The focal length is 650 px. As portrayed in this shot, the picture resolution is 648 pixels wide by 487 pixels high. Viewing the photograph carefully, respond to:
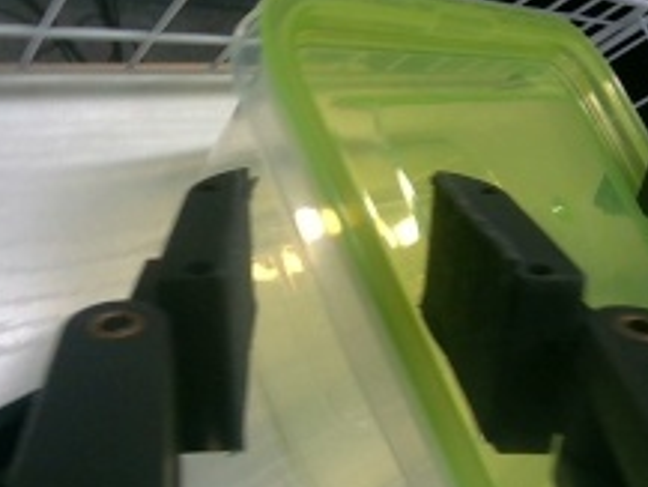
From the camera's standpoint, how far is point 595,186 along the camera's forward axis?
0.197 meters

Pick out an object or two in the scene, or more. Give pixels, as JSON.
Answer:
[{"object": "green-lidded box", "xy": [500, 165]}]

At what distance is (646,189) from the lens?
198 mm

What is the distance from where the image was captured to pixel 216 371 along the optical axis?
77mm

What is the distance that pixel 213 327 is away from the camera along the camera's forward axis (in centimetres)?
7.5

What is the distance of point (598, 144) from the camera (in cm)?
20.2
